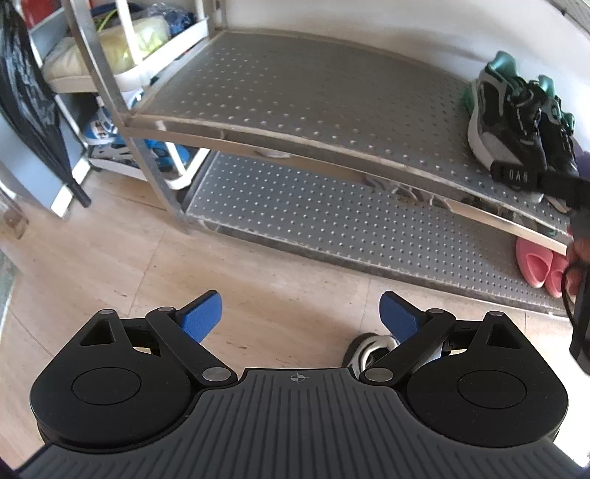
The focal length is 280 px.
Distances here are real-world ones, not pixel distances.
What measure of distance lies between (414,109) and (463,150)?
8.2cm

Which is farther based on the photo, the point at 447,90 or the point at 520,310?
the point at 520,310

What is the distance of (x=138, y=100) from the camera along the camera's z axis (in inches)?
11.77

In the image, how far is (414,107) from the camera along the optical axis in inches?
12.37

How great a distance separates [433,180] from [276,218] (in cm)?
32.1

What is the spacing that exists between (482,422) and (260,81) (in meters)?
0.376

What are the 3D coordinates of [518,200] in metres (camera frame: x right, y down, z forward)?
(0.262, -0.036, 0.256)

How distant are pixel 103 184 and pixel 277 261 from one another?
0.523 m

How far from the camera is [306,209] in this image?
533 millimetres

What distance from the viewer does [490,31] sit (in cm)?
27.5

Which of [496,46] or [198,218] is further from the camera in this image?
[198,218]

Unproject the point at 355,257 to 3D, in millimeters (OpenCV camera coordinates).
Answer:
(98, 50, 494)

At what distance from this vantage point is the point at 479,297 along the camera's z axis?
0.475m

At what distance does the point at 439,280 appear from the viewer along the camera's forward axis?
48.0cm

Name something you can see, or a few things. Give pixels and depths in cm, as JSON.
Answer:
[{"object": "floor shoe", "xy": [364, 350], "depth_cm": 39.4}]

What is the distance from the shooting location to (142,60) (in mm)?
285

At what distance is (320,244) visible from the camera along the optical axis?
0.502m

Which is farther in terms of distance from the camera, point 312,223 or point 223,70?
point 312,223
